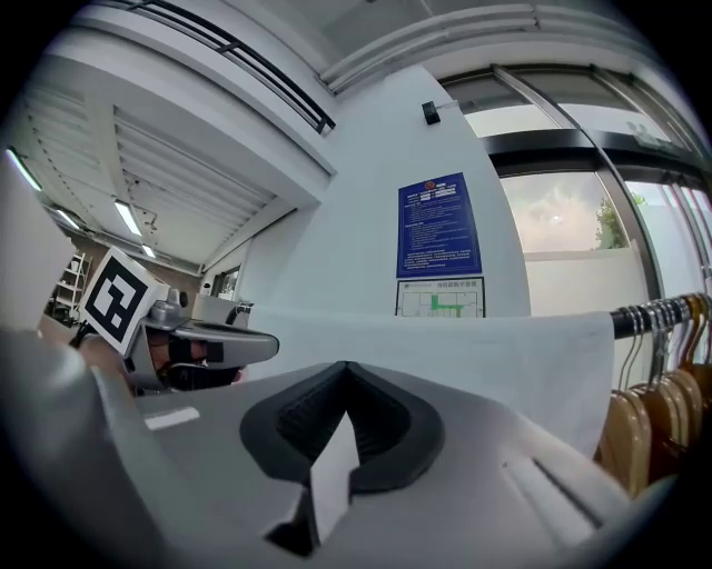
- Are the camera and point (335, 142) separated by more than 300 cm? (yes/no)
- No
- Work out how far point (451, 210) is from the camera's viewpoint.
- I'd say 56.9 cm.
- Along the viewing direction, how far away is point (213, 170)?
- 110.0 cm or so.
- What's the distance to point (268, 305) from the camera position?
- Close to 120.9 cm.
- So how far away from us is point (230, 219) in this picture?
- About 189.0 cm.
